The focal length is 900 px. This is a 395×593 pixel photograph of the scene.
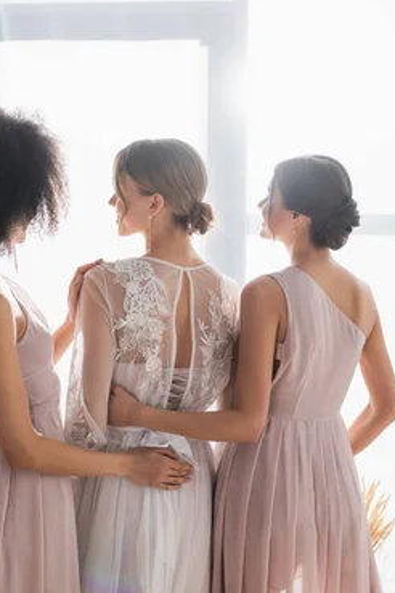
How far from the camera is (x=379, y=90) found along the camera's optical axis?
3.08m

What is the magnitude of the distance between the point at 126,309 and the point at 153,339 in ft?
0.29

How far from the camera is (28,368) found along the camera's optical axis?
6.25 feet

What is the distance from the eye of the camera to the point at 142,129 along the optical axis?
313 cm

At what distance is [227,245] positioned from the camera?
10.3 ft

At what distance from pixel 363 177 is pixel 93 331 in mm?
1522

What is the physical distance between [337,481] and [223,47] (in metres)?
1.66

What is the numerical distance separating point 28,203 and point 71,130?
4.45 ft

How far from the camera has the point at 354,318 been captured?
6.81 feet

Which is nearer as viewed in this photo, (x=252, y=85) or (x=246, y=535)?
(x=246, y=535)

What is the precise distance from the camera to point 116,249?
3.13 metres

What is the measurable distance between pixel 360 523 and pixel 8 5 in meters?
2.12

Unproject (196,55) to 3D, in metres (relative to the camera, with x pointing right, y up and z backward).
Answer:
(0.00, 0.83, -3.11)

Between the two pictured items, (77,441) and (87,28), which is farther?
(87,28)

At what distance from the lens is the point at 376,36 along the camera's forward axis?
3059 mm

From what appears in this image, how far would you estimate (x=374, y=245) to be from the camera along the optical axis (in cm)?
317

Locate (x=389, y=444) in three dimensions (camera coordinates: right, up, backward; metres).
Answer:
(0.69, -0.53, -3.22)

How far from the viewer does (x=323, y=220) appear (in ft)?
6.64

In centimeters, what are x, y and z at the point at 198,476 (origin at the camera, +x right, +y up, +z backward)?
(0, -41, -206)

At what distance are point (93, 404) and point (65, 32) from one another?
65.2 inches
